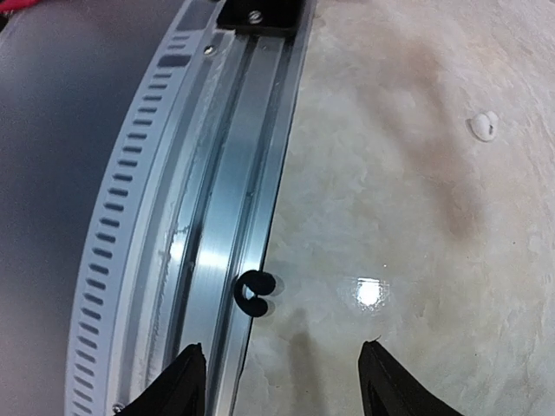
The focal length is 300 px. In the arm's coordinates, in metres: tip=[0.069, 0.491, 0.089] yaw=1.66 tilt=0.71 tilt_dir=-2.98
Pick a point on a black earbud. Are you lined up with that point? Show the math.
Black earbud: pixel (261, 282)
Spot straight below the gripper: (289, 330)
Gap right in the picture ≈ -0.015 m
Gap up in the picture ≈ 0.028 m
Picture right, in the arm's axes = (cos(yaw), sin(yaw)) = (cos(1.66), sin(1.66)) = (-0.089, 0.996)
Picture up, in the arm's axes = (-sin(yaw), cos(yaw)) = (-0.996, -0.089)
Move = gap right × picture right + gap up × picture up = -0.015 × (-0.089, 0.996) + 0.028 × (-0.996, -0.089) = (-0.027, -0.017) m
New position = tip + move = (0.069, 0.491) + (-0.027, -0.017) = (0.042, 0.474) m
Distance to move = √((-0.027)² + (-0.017)²) = 0.032 m
Lined up (within 0.02 m)? 0.032 ≥ 0.02, so no
